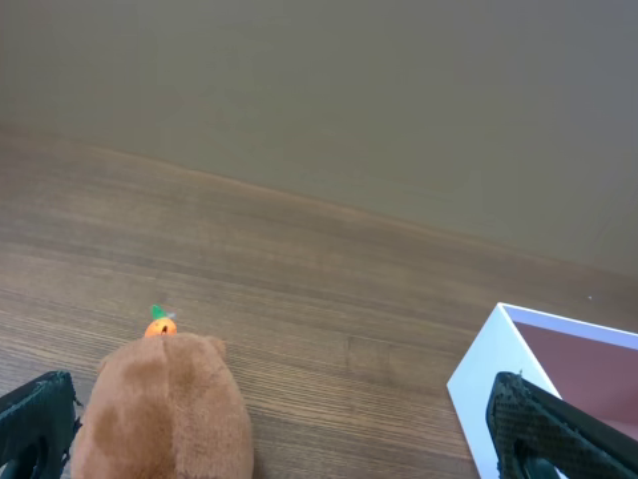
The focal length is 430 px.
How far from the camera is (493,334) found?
32.0cm

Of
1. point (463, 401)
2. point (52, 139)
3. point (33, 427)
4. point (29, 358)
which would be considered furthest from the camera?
point (52, 139)

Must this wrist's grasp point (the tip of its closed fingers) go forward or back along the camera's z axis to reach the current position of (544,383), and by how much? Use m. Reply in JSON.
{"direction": "forward", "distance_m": 0.166}

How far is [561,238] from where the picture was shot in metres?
0.67

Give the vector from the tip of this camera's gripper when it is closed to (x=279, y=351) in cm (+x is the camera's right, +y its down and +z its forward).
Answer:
(-2.4, 5.7, 25.3)

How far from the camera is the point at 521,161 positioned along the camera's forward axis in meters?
0.61

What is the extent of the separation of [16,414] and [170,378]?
13.6 cm

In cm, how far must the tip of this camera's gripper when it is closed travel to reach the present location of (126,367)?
14.4

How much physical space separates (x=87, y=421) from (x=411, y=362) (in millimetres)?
268

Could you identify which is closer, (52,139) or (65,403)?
(65,403)

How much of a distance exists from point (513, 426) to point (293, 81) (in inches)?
20.38

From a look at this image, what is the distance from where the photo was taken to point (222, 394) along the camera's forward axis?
0.682 feet

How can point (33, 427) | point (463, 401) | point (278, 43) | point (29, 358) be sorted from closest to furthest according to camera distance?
1. point (33, 427)
2. point (29, 358)
3. point (463, 401)
4. point (278, 43)

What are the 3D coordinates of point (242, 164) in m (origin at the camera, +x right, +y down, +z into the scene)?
(-0.108, -0.105, 0.597)

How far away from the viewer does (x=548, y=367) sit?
0.36 metres

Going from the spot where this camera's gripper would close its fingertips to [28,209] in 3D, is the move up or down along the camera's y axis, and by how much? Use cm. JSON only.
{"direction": "up", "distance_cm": 6.4}

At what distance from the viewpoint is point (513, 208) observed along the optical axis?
64.1cm

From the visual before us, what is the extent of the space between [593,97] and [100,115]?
2.090 feet

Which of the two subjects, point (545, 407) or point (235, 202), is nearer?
point (545, 407)

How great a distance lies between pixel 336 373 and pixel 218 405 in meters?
0.16

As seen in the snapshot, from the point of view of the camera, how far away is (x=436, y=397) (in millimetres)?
356

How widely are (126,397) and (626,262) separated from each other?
2.466 feet

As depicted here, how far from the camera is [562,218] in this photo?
0.65 meters

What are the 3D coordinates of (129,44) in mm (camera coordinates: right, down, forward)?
(-235, -241, 514)

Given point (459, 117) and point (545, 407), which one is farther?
point (459, 117)

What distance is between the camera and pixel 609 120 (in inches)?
22.83

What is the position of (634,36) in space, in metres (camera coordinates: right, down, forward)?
(0.366, -0.236, 0.531)
